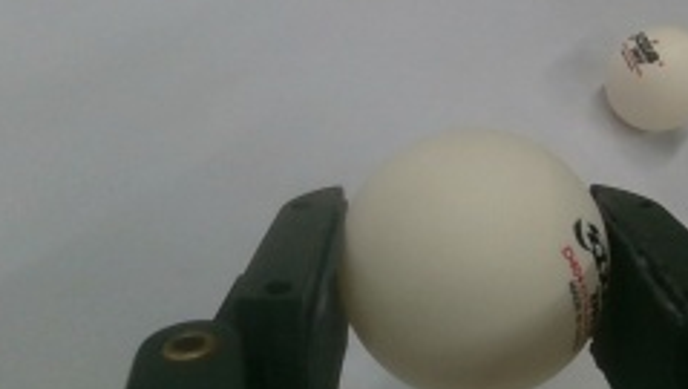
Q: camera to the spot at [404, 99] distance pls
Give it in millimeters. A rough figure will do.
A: 229 mm.
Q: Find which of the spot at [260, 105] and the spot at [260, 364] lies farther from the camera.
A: The spot at [260, 105].
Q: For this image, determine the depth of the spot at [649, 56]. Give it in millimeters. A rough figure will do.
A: 215 mm.
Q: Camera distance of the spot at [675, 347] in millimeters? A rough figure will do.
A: 65 mm.
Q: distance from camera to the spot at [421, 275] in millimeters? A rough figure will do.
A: 67 mm.
